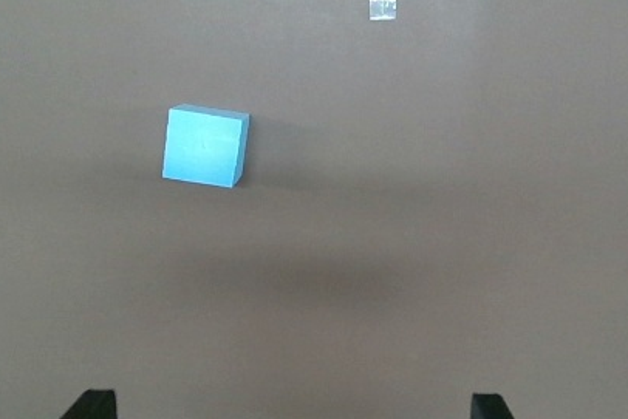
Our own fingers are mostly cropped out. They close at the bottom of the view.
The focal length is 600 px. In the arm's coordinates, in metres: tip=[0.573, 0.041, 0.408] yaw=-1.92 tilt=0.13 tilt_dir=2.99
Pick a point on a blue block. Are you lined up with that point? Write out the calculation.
Blue block: at (203, 136)
Where the gripper would land: (312, 150)
Offset right in the picture ≈ -0.091 m
Offset up in the picture ≈ 0.023 m
Picture right, in the arm's axes = (cos(yaw), sin(yaw)) = (cos(-1.92), sin(-1.92)) = (-0.342, -0.940)
Picture up, in the arm's axes = (-sin(yaw), cos(yaw)) = (0.940, -0.342)
Move = offset right × picture right + offset up × picture up = -0.091 × (-0.342, -0.940) + 0.023 × (0.940, -0.342) = (0.053, 0.078) m
Goal = tip + move = (0.573, 0.041) + (0.053, 0.078) = (0.626, 0.119) m
Distance to move = √(0.053² + 0.078²) = 0.094 m
Lined up (within 0.02 m)? 0.094 ≥ 0.02, so no
